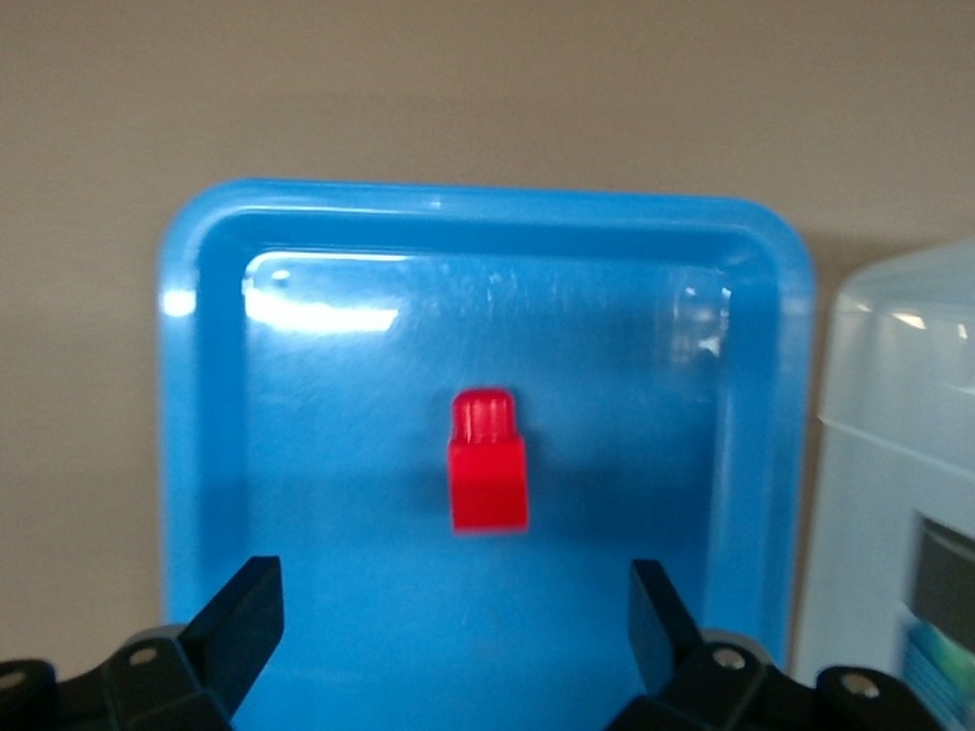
The sideways correction needed to align the end effector with the small red block is 0.7 cm to the right.
The sideways correction needed to align the end effector with the blue tray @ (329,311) is 6.1 cm to the left.
Measured along the approach axis, the fingertips are short of the small red block by 7.1 cm.
In the tool frame, the up-or-down offset from the tool line to the small red block is 2.4 cm up.
